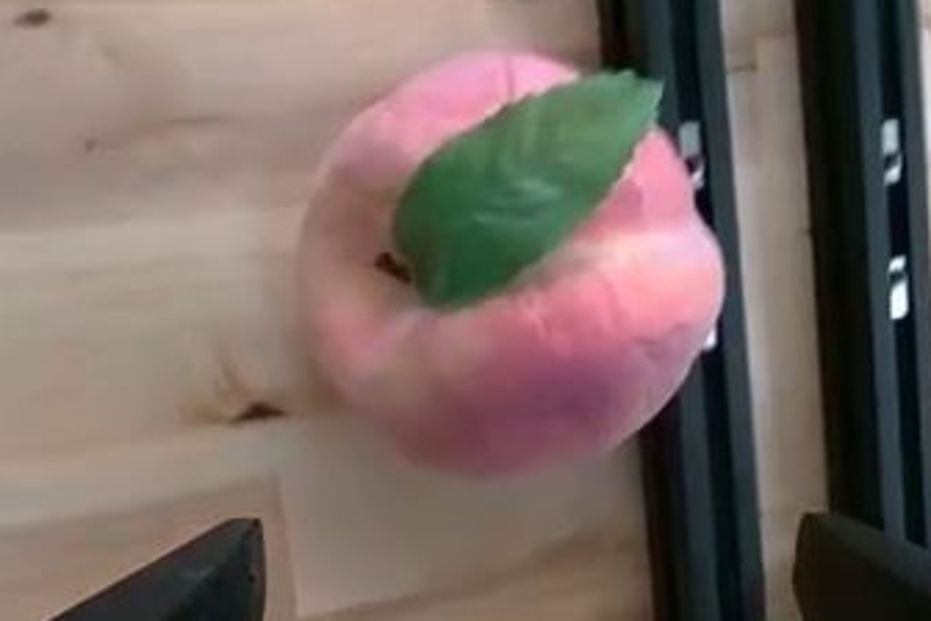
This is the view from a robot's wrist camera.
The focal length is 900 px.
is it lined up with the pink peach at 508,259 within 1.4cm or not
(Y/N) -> N
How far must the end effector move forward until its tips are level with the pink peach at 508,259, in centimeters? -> approximately 4.9cm
